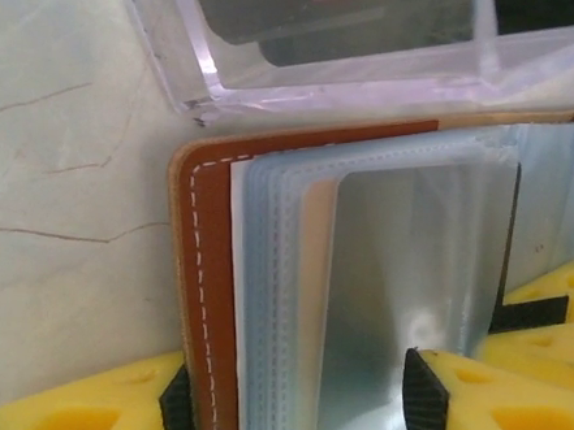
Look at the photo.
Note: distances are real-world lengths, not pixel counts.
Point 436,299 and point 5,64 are 3 inches apart.
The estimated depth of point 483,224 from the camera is 4 inches.
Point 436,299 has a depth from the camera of 4 inches.
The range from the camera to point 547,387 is 3 inches.
